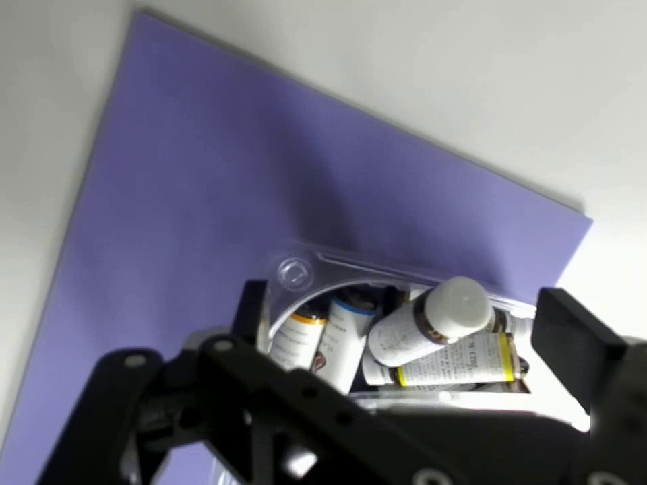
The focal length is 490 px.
<question>Check whether the small bottle located at (451, 312) measures more than 1 cm from side to side.</question>
<answer>yes</answer>
